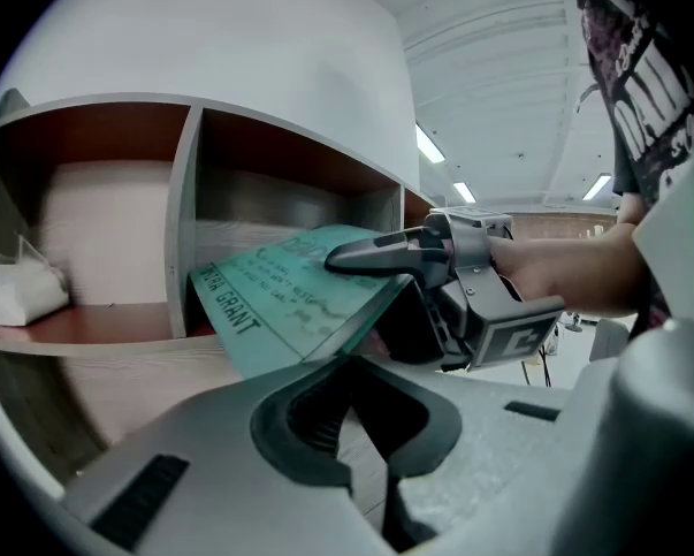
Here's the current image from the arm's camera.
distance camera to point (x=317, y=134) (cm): 16
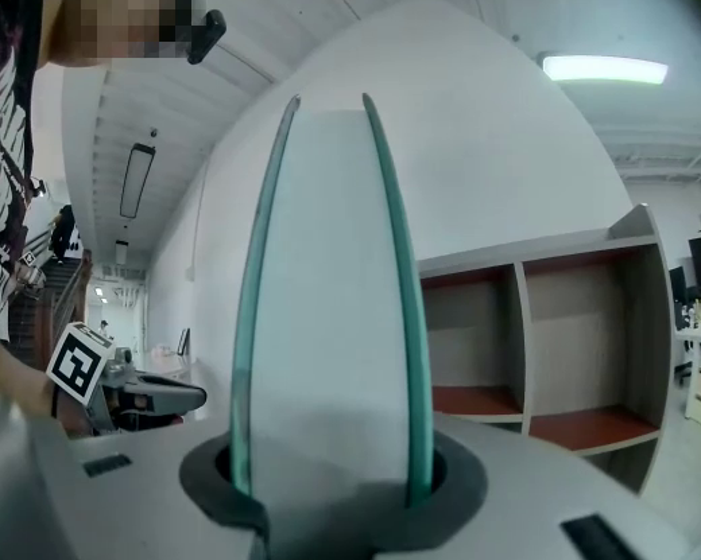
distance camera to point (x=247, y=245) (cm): 83
